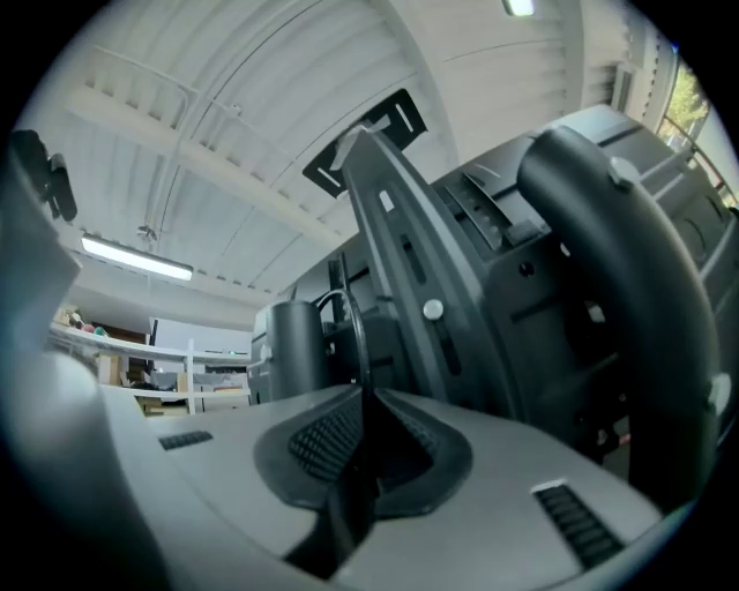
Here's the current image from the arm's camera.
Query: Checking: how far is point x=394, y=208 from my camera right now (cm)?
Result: About 14.5 cm
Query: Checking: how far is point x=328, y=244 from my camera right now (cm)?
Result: About 189.2 cm
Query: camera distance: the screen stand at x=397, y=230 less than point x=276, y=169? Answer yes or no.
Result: Yes
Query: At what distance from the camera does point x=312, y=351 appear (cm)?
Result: About 13.4 cm
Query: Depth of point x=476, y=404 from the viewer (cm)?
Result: About 8.0 cm
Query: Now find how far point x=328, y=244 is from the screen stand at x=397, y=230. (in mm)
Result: About 1884 mm
